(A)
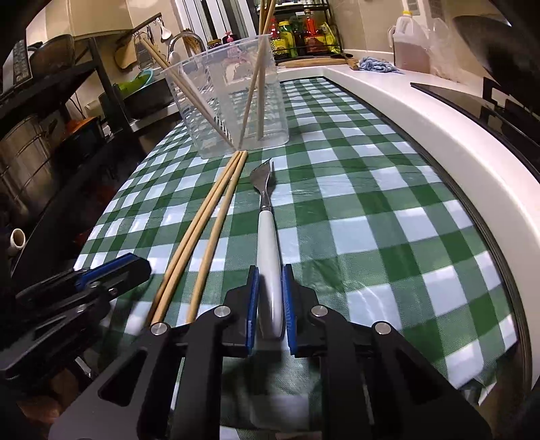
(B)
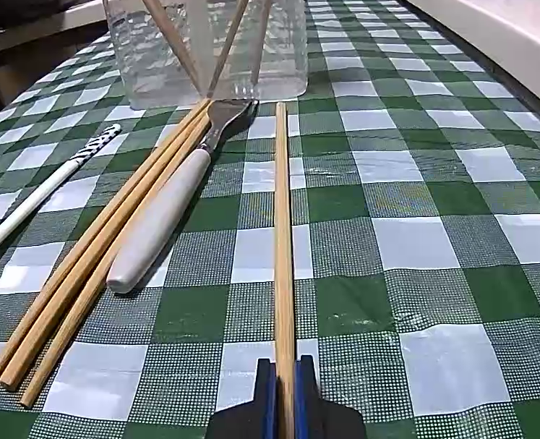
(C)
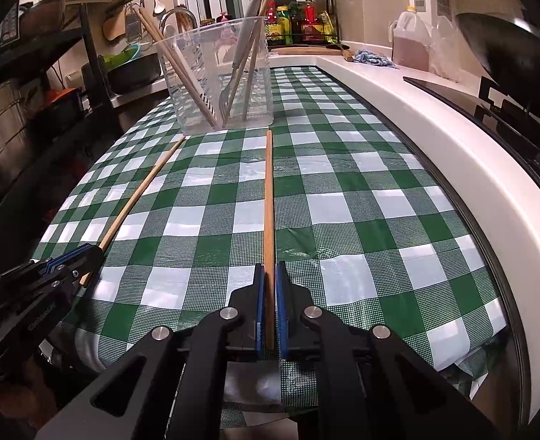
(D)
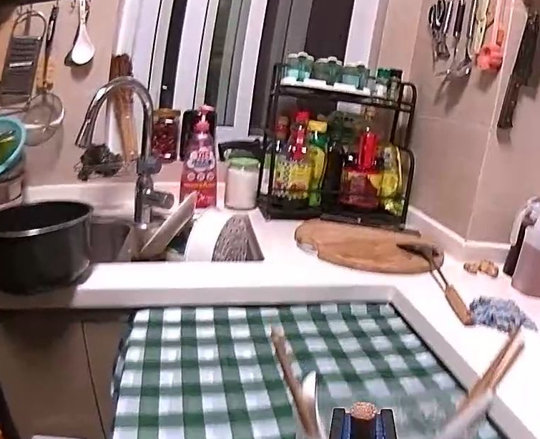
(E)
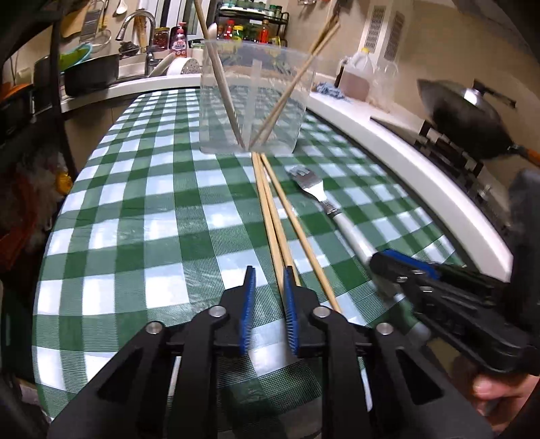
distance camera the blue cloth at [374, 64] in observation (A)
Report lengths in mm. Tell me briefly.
It's about 387 mm away.

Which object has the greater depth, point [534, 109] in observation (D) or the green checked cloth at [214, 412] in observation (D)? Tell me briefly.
It would be point [534, 109] in observation (D).

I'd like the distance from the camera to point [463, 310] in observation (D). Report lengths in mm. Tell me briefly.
Estimated at 675 mm.

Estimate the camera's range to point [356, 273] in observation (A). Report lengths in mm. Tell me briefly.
It's roughly 125 mm from the lens.

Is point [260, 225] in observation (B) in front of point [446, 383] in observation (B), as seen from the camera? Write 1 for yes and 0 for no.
0

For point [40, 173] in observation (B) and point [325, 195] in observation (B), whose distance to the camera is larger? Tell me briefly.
That's point [40, 173] in observation (B).

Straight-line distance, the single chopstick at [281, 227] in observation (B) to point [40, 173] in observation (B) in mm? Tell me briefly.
Around 178 mm, point to point.

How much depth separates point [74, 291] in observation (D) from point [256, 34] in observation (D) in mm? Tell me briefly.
Approximately 576 mm.

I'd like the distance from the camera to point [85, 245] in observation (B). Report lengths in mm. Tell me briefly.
Point [85, 245] in observation (B) sits about 185 mm away.

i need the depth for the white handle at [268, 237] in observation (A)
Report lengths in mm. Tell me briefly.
Somewhere near 151 mm.

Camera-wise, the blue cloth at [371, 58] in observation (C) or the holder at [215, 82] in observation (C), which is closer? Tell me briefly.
The holder is closer to the camera.

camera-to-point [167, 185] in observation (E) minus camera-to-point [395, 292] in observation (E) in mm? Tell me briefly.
Estimated 55 mm.

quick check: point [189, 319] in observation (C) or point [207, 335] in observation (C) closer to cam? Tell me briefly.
That would be point [207, 335] in observation (C).

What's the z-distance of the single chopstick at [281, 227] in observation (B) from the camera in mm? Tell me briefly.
I'd say 185 mm.

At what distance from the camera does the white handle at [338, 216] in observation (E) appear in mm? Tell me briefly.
Maybe 207 mm.

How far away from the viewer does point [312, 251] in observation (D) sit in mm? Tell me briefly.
Around 948 mm.

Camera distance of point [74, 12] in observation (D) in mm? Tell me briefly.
About 1091 mm.

